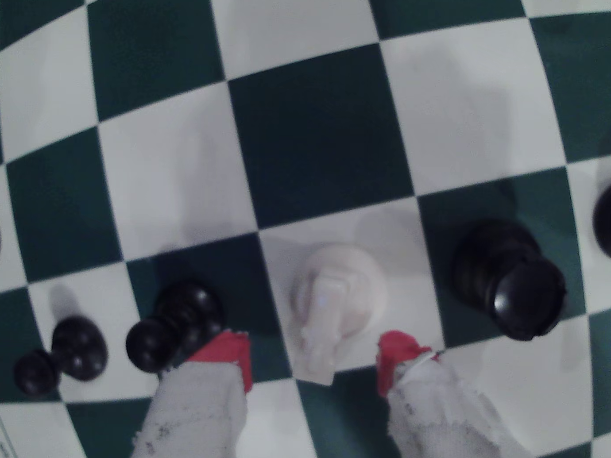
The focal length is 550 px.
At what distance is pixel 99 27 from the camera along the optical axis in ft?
0.435

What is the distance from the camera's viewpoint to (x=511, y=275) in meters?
0.090

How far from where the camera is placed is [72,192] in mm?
138

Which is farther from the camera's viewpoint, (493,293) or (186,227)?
(186,227)

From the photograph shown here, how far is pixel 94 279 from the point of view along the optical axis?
139 millimetres

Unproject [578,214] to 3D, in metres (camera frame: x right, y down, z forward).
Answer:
(0.065, -0.004, 0.117)

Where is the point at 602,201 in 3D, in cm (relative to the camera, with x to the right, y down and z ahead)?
(7.1, -0.7, 11.5)

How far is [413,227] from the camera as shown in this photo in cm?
12.4

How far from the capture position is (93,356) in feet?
0.443

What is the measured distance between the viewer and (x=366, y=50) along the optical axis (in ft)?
0.401

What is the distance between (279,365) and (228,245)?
0.032 meters

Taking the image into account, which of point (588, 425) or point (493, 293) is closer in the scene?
point (493, 293)

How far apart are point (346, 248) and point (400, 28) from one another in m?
0.054

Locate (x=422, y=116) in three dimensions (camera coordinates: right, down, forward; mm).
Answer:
(27, -26, 122)

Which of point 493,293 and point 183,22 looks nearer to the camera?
point 493,293

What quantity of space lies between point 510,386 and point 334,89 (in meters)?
0.085

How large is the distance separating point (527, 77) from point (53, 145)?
0.126 metres

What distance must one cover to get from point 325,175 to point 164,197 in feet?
0.135

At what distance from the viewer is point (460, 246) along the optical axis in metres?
0.122

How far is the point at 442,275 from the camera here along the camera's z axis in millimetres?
124

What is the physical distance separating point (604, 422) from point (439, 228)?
7.3cm
